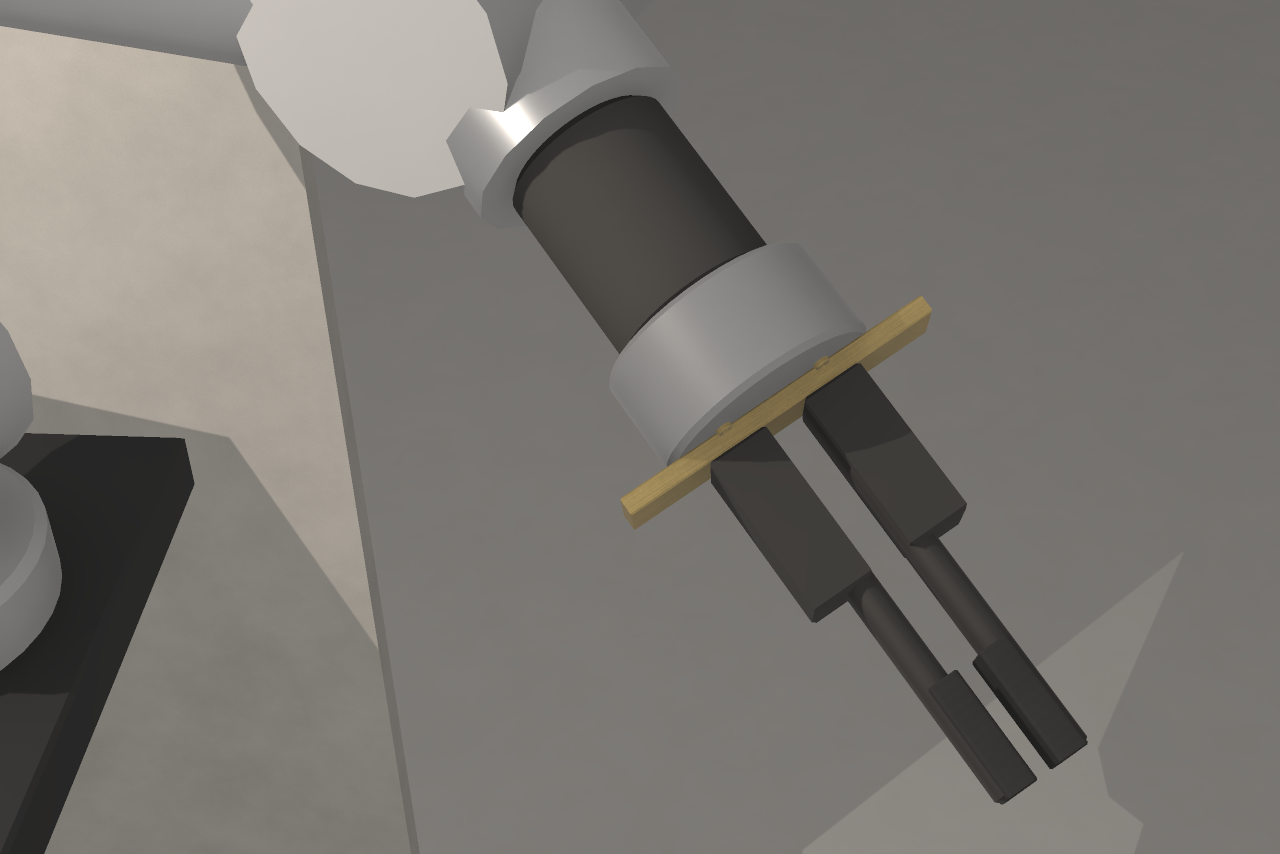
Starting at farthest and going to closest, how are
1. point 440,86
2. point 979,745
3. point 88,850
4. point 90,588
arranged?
point 88,850 → point 90,588 → point 440,86 → point 979,745

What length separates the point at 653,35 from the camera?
9.743 ft

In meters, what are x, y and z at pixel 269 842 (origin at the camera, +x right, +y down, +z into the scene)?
(-0.253, 0.283, 1.370)

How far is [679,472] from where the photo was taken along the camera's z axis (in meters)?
0.570

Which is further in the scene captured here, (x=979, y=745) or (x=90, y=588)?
(x=90, y=588)

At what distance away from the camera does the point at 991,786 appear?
0.547m

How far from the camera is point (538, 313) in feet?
7.938

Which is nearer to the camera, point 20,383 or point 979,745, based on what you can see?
point 979,745

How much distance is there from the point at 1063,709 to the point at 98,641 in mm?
404

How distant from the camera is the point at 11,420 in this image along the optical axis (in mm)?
759

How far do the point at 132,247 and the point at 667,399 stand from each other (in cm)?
58.6

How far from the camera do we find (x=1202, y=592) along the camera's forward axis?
6.572ft

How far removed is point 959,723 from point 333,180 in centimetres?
222.3

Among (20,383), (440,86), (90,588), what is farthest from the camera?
(90,588)

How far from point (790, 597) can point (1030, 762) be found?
1.003 ft

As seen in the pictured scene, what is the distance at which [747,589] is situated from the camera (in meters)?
2.028

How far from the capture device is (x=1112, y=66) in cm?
285.1

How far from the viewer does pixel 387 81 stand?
592 millimetres

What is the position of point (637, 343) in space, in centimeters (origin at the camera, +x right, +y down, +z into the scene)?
(-0.1, -2.3, 56.5)

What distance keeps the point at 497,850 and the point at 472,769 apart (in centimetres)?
10.0

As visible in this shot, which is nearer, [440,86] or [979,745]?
[979,745]

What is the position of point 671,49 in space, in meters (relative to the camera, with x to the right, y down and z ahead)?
(0.046, -0.551, 2.934)

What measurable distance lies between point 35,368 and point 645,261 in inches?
25.73
